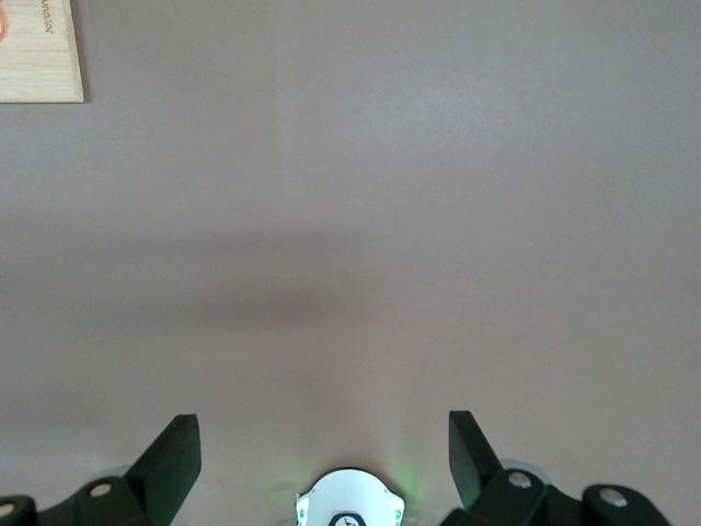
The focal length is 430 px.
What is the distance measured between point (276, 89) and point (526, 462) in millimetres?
725

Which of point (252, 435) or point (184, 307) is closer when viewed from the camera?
point (184, 307)

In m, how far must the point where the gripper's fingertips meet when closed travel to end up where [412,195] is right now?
0.495

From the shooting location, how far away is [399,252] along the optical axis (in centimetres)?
64.3

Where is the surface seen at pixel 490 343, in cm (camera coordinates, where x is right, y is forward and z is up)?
(21.8, 67.3, -12.5)

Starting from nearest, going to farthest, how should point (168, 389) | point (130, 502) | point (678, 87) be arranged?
point (130, 502) < point (678, 87) < point (168, 389)

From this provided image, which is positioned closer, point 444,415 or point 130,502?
point 130,502

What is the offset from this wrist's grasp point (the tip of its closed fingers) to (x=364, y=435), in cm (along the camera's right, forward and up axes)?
(2.9, 55.5, -23.1)

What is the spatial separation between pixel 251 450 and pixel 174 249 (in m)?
0.370

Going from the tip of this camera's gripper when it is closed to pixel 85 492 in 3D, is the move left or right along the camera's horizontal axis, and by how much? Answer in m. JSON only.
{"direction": "left", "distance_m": 0.055}

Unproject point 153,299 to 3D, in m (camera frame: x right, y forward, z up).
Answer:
(-0.318, 0.672, -0.056)

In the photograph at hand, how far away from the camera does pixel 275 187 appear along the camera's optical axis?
0.625 m

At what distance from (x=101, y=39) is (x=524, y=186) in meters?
0.632

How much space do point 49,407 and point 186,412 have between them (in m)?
0.240

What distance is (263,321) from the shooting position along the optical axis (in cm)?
67.5

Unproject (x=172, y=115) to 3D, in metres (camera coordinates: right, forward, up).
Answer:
(-0.260, 0.605, 0.214)

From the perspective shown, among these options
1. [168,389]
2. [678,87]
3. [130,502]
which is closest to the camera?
[130,502]

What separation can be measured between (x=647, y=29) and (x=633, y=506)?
683mm

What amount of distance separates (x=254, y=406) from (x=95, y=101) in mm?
526

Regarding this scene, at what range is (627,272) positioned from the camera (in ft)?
2.098

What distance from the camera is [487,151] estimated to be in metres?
0.604

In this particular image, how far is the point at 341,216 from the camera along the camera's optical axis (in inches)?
24.90

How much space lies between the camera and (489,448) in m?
0.120

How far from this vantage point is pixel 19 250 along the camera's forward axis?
25.93 inches

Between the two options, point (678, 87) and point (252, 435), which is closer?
point (678, 87)

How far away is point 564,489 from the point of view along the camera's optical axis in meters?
0.733

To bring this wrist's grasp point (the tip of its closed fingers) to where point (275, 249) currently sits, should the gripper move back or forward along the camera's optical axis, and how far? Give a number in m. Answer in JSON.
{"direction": "forward", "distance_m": 0.483}
